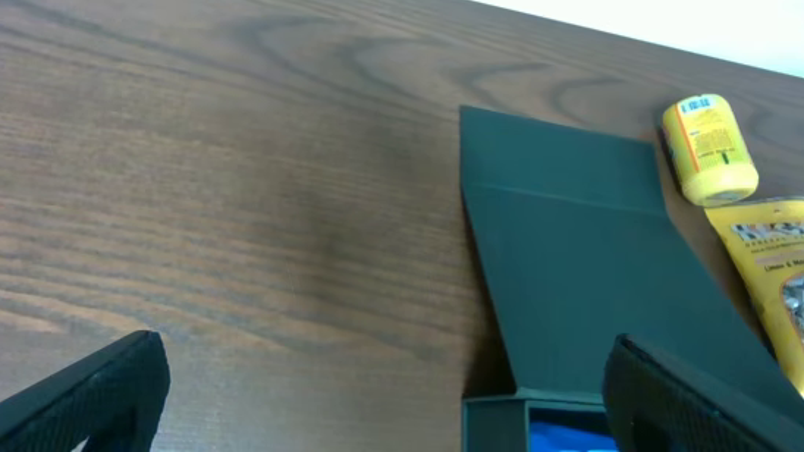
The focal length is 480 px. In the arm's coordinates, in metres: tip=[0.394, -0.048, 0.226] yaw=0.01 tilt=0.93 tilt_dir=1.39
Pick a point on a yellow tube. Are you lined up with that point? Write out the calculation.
Yellow tube: pixel (710, 148)
Where the gripper would land if it went straight down: (287, 397)
Error right in the picture ~ 0.346 m
Error up in the picture ~ 0.207 m
Picture right, in the arm's axes = (cos(yaw), sin(yaw)) = (cos(0.01), sin(0.01)) = (1.000, 0.010)
Picture up, in the arm's axes = (-sin(yaw), cos(yaw)) = (-0.010, 1.000)
Move = error right * picture right + error up * picture up = 0.346 * (1.000, 0.010) + 0.207 * (-0.010, 1.000) = (0.344, 0.210) m
New position = tip + move = (0.394, -0.048) + (0.344, 0.210) = (0.738, 0.162) m
Length of the move = sqrt(0.344**2 + 0.210**2) = 0.403 m
Lined up (within 0.02 m)? 0.403 >= 0.02, so no
